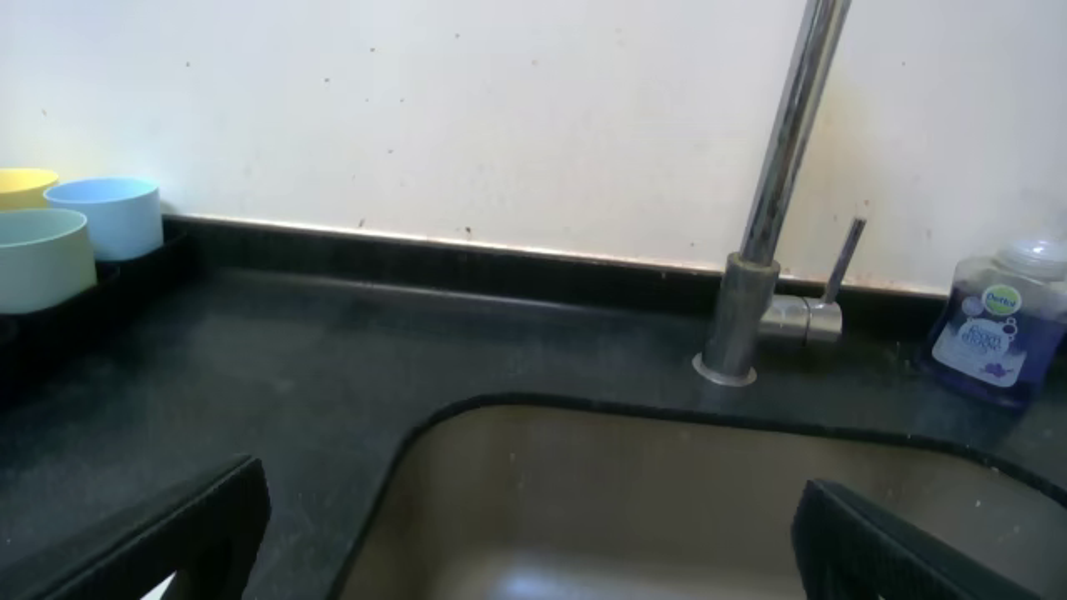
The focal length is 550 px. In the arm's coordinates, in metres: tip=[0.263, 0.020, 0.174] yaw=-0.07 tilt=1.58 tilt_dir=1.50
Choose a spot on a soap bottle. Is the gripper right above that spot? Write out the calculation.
Soap bottle: at (996, 327)
Where the gripper would land: below the image
Error right in the image ≈ 0.326 m
Error up in the image ≈ 0.262 m
Image right, in the arm's axes = (cos(yaw), sin(yaw)) = (cos(-0.07), sin(-0.07)) = (0.998, -0.070)
Image up, in the arm's axes = (-sin(yaw), cos(yaw)) = (0.070, 0.998)
Move = error right * image right + error up * image up = 0.326 * (0.998, -0.070) + 0.262 * (0.070, 0.998) = (0.344, 0.239) m
New position = tip + move = (0.263, 0.020) + (0.344, 0.239) = (0.607, 0.259) m
Length of the move = sqrt(0.344^2 + 0.239^2) = 0.419 m
Lined up (within 0.02 m)? 0.419 >= 0.02, so no
